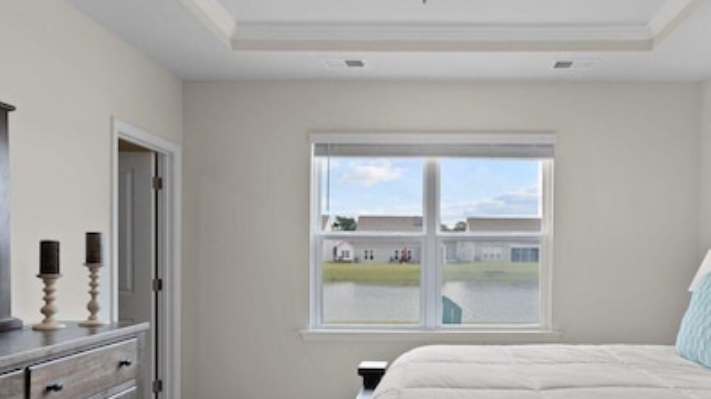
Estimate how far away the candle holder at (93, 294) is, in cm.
285.4
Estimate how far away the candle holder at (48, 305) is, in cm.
257.6
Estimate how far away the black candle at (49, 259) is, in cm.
256.2
